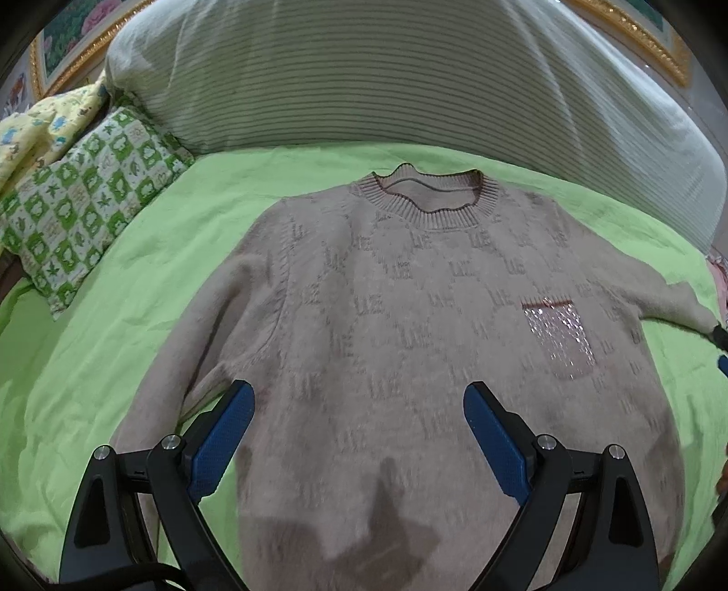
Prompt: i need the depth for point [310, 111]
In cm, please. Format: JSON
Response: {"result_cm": 36}

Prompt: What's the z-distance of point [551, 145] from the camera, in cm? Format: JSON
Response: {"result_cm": 30}

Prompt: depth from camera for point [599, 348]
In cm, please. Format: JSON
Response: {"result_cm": 22}

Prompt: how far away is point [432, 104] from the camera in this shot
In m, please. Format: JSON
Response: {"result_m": 0.31}

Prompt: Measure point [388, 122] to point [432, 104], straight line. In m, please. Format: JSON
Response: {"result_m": 0.07}

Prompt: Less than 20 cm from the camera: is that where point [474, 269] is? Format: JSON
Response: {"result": false}

